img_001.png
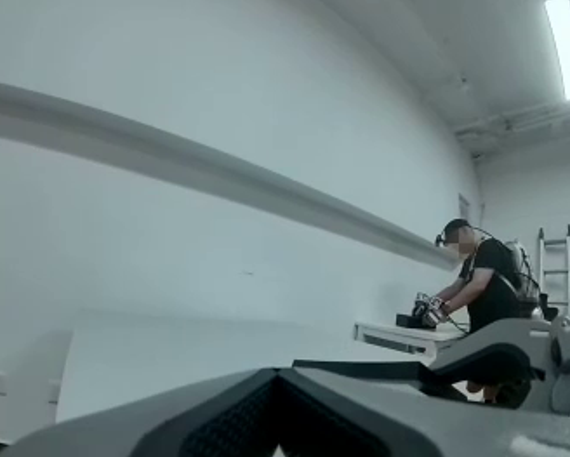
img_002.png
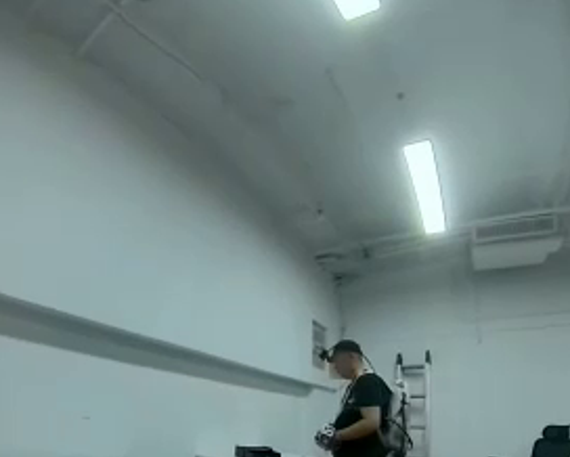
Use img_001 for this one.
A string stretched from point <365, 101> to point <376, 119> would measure 0.5 ft.
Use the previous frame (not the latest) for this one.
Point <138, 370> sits 1.3 ft from the camera.
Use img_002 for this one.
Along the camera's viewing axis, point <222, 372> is 7.1 ft out.
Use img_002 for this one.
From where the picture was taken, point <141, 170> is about 6.3 ft away.
